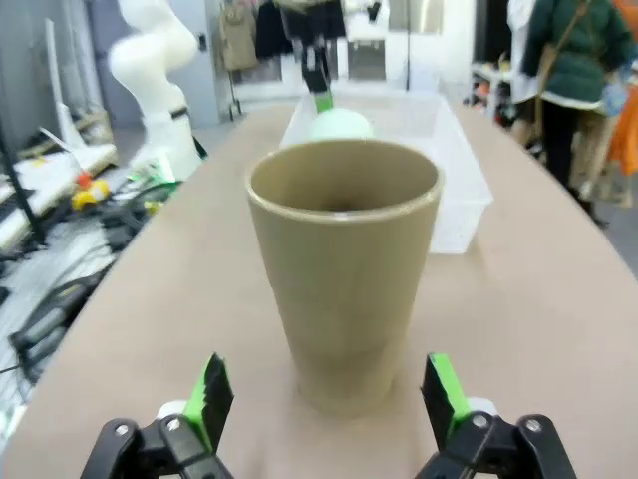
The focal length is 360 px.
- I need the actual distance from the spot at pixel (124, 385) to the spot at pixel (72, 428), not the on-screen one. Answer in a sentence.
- The segment joining the spot at pixel (124, 385) and the spot at pixel (72, 428) has a length of 5.8 cm.
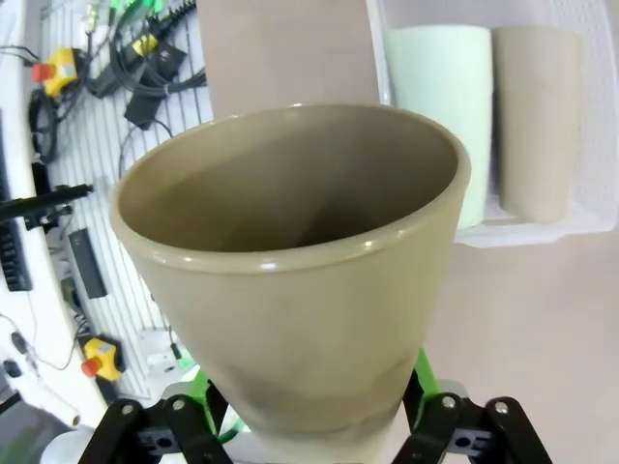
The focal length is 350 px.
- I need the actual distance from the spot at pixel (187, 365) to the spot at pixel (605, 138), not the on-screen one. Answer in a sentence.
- The segment joining the spot at pixel (187, 365) and the spot at pixel (605, 138) has a length of 69.3 cm.
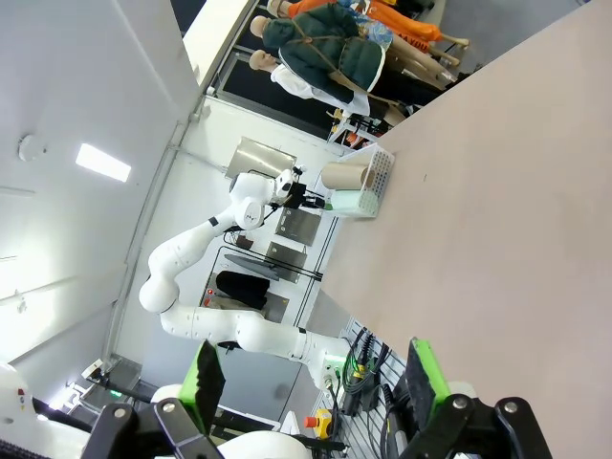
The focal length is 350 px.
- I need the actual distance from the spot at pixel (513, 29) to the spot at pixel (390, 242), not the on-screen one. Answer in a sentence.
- The segment joining the spot at pixel (513, 29) and the spot at pixel (390, 242) has a length of 220.8 cm.
